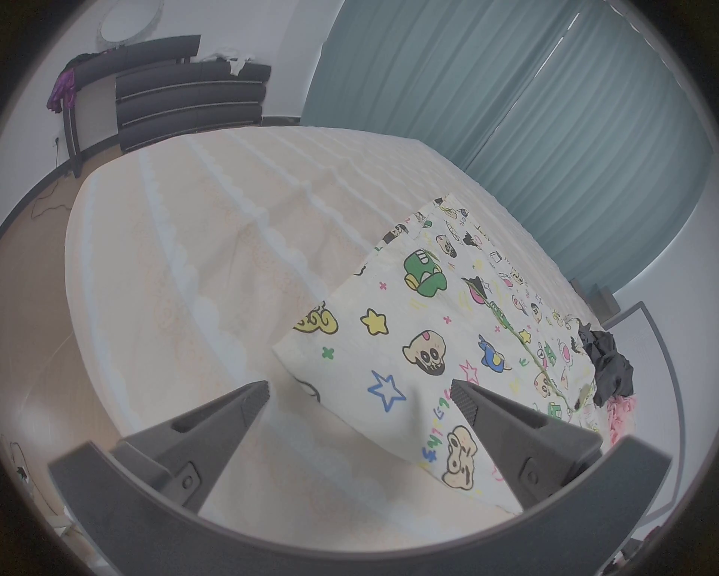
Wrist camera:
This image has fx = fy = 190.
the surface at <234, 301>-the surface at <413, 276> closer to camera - the surface at <234, 301>
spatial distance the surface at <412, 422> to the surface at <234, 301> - 14.2 centimeters
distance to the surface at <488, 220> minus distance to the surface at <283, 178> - 30.5 centimeters
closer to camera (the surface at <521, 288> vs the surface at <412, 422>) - the surface at <412, 422>
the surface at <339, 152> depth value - 34.1 centimeters
